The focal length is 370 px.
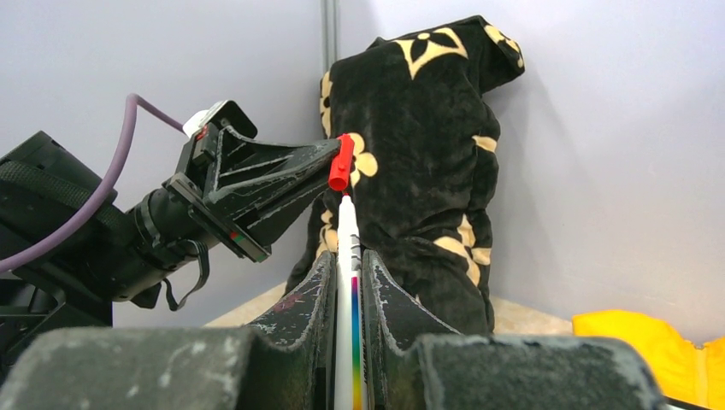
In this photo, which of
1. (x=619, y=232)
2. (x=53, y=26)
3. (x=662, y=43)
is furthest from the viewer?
(x=619, y=232)

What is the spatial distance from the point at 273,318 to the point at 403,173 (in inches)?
21.28

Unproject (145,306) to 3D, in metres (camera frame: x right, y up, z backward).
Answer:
(-0.177, -0.080, -0.298)

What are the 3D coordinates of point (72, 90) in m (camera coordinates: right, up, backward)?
(-0.405, 0.164, -0.509)

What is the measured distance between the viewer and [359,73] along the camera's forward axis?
0.68 metres

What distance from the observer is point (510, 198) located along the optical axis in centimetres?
74.8

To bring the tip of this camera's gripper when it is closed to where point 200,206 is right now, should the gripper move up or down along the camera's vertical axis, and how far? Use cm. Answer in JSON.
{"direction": "up", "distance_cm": 2.1}

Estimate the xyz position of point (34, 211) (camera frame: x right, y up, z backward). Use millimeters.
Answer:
(-202, -2, -225)

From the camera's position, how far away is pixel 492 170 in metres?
0.65

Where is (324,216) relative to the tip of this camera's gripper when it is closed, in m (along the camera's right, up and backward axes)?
(-0.069, 0.003, -0.561)

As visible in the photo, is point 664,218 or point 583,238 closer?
point 664,218

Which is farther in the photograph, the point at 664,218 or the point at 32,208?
the point at 664,218

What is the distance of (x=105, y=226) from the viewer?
0.25 metres

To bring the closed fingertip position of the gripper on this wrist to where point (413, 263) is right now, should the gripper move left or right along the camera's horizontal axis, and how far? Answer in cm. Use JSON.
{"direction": "right", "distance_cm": 8.2}

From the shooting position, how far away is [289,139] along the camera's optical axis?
2.744ft

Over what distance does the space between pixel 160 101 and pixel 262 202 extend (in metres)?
0.49

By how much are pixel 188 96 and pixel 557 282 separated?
2.537 ft

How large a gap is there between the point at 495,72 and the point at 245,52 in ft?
1.53

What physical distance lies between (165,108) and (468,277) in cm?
57.5

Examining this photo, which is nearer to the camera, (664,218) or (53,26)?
(53,26)

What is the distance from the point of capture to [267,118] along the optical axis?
77.5 cm

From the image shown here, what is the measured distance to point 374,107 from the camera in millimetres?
641

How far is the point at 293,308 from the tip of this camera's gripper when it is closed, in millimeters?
65

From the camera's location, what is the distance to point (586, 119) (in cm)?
63.9

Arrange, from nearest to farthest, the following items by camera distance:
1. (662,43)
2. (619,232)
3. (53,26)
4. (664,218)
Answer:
(53,26) < (662,43) < (664,218) < (619,232)

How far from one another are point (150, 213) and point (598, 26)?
706 mm

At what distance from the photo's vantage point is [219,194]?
0.22 metres
